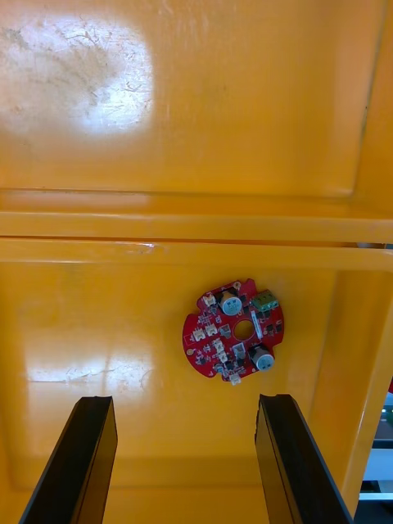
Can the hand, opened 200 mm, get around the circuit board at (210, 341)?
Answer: yes
